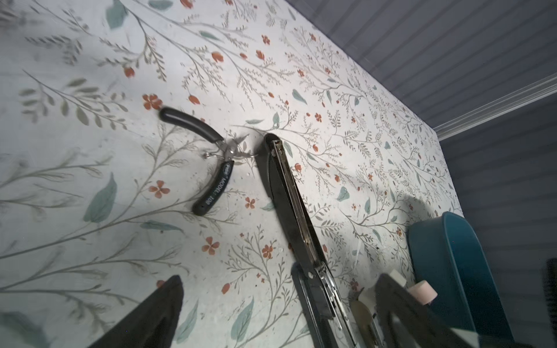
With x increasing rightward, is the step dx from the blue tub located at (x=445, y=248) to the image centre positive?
no

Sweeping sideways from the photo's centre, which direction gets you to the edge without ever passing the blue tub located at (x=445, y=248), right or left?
left

